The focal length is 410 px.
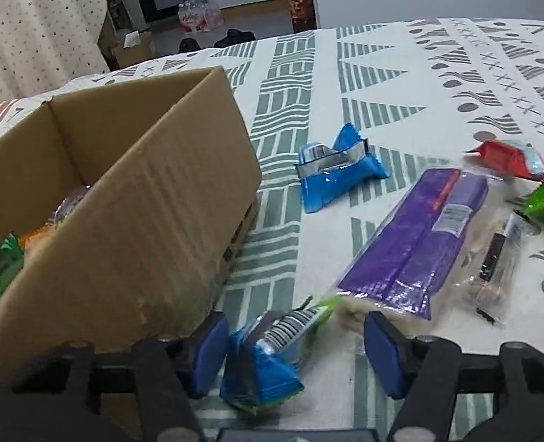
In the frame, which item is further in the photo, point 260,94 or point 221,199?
point 260,94

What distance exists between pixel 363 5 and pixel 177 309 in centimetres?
145.1

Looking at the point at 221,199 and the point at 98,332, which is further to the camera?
the point at 221,199

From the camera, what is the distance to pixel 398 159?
0.270 metres

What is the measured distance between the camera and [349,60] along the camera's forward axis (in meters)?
0.420

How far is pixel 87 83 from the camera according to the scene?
0.587 m

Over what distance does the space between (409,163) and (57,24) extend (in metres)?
0.886

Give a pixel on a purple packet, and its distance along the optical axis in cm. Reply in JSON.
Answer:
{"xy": [416, 252], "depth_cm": 17.5}

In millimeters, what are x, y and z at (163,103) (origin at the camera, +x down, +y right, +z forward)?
(-69, -65, 228)

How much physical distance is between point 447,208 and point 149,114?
0.181 meters

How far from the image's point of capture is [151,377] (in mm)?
78

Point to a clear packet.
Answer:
(498, 258)

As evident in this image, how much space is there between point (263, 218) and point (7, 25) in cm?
84.2

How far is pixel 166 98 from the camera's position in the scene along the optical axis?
0.735ft

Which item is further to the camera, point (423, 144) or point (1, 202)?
point (423, 144)

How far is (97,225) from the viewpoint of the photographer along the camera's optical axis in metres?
0.120

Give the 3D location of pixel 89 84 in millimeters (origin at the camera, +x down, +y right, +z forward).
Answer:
(-222, -302, 587)

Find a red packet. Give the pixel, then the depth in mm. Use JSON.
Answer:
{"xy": [508, 157], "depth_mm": 202}

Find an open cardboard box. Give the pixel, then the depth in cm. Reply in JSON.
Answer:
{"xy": [172, 209], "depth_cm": 15.8}

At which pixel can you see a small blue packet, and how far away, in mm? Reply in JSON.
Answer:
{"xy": [267, 358], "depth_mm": 139}

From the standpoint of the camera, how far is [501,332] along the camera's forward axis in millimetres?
156

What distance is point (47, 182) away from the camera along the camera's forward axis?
0.855 feet
